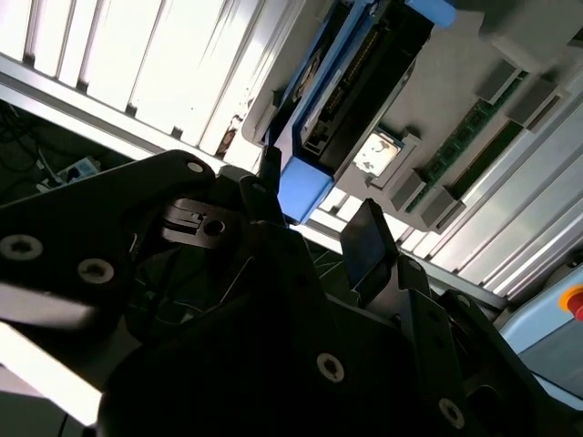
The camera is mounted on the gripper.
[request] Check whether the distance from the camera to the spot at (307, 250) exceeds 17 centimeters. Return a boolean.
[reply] false
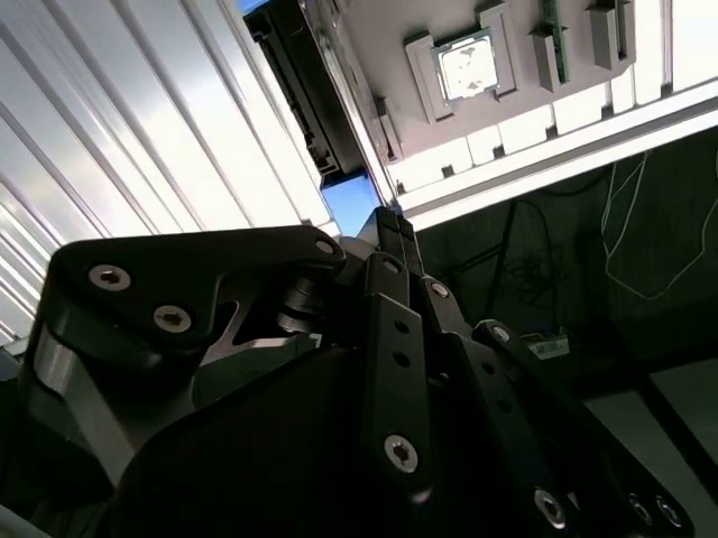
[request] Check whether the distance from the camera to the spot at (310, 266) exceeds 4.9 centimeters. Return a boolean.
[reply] true
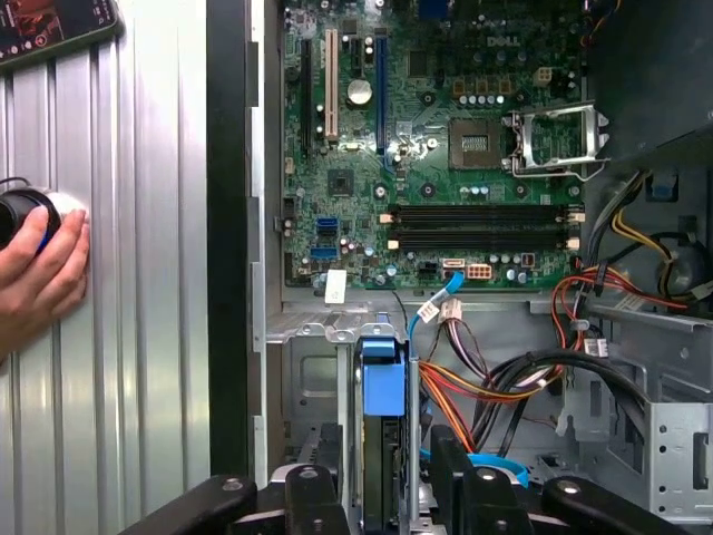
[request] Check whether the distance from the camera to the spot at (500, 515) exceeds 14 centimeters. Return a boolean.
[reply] false
